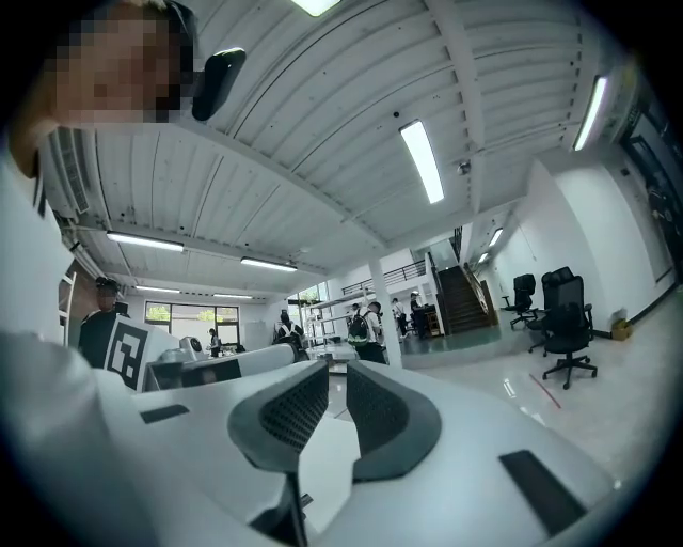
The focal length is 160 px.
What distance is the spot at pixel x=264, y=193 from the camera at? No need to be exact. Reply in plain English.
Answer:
From the viewpoint of this photo, the spot at pixel x=264, y=193 is 6ft away.
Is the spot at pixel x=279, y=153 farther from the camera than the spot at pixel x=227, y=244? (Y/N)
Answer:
N
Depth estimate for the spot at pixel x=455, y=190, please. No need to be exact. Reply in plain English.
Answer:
The depth of the spot at pixel x=455, y=190 is 7ft.
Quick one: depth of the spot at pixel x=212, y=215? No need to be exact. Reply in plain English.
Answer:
The z-distance from the camera to the spot at pixel x=212, y=215 is 6ft.
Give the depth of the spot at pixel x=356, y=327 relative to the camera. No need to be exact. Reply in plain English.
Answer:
Looking through the camera, the spot at pixel x=356, y=327 is about 7ft away.
